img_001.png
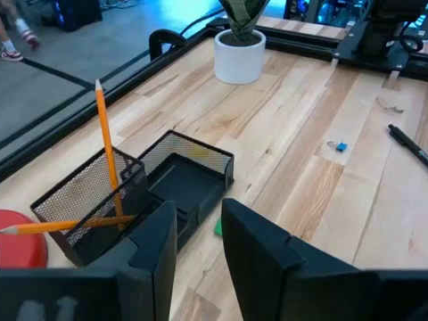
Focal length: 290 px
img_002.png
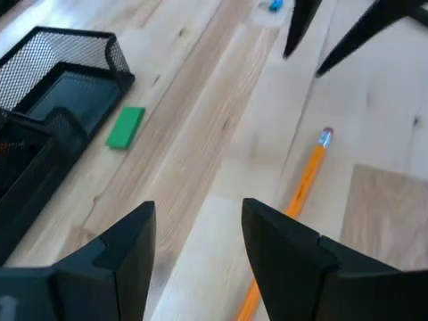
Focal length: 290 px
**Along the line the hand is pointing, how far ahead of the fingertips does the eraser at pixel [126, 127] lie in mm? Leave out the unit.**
151

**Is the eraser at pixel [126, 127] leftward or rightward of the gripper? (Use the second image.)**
left

